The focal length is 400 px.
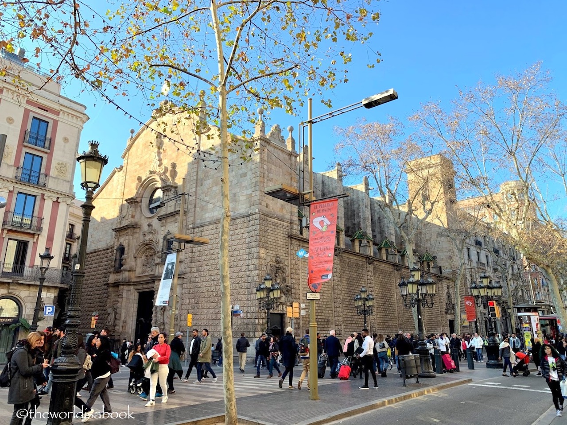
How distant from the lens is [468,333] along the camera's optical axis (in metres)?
38.8

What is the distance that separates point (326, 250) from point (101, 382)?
5.03m

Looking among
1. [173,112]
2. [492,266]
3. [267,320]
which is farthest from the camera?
[492,266]

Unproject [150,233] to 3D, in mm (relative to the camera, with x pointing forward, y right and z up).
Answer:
(26797, -8985, -1425)

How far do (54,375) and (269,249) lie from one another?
16265mm

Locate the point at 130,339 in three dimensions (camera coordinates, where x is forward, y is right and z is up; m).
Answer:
(25.59, -9.90, -8.24)

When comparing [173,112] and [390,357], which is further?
[390,357]

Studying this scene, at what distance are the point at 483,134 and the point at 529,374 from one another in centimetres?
1138

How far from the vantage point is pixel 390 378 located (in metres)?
13.6

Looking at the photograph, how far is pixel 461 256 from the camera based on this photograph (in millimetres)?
27531

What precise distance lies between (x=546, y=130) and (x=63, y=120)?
2780cm

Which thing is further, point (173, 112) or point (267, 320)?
point (267, 320)

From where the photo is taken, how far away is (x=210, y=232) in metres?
23.2

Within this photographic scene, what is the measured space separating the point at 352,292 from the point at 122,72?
23144 mm

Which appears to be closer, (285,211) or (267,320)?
(267,320)

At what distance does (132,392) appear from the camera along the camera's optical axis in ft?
32.2

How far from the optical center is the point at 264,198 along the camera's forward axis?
22.0 metres

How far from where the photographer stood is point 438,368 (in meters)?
15.1

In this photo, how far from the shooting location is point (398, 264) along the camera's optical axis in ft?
113

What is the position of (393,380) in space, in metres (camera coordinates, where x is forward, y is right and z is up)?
(12.73, 3.54, -5.42)

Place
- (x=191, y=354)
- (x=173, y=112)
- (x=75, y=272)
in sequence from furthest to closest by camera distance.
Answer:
(x=191, y=354), (x=173, y=112), (x=75, y=272)

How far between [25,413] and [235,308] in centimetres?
1532

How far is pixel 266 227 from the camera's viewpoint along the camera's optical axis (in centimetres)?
2142
